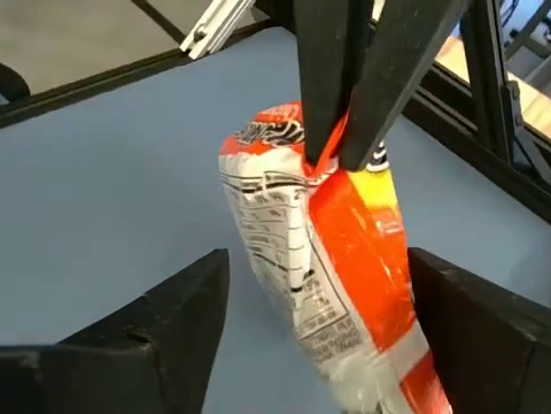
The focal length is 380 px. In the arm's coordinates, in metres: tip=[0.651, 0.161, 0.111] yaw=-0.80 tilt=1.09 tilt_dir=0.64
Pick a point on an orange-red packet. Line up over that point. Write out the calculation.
Orange-red packet: at (367, 276)
Where the gripper would land: (325, 271)
Gap right in the image ≈ 0.000 m
Gap up in the image ≈ -0.016 m
Image right, in the arm's axes = (cos(yaw), sin(yaw)) = (cos(-0.80), sin(-0.80)) = (0.697, -0.717)
Image up, in the arm's axes = (-sin(yaw), cos(yaw)) = (0.717, 0.697)
Move = gap right × image right + gap up × image up = 0.000 × (0.697, -0.717) + (-0.016) × (0.717, 0.697) = (-0.011, -0.011) m
Goal = tip + move = (0.651, 0.161) + (-0.011, -0.011) = (0.640, 0.150) m
Length of the move = √((-0.011)² + (-0.011)²) = 0.016 m
Lined up before the move (within 0.02 m)? 0.016 < 0.02, so yes
